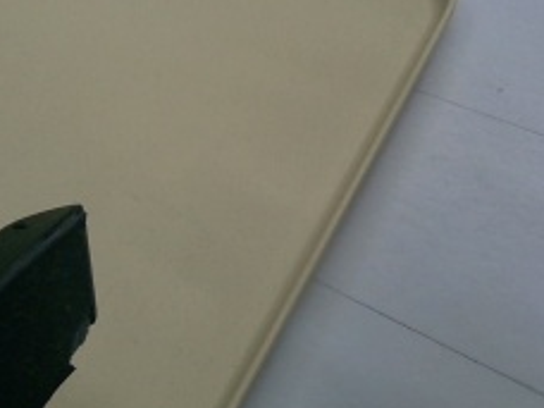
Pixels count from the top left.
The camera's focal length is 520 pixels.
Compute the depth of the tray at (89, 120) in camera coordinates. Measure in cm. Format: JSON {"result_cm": 24.3}
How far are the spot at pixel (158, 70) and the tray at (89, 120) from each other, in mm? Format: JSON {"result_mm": 40}
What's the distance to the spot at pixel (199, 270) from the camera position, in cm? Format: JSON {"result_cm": 20.6}
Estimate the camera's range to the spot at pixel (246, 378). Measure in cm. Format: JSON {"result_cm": 18.1}
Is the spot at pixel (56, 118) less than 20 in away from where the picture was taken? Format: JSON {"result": true}
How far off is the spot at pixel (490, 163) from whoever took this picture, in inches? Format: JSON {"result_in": 8.3}
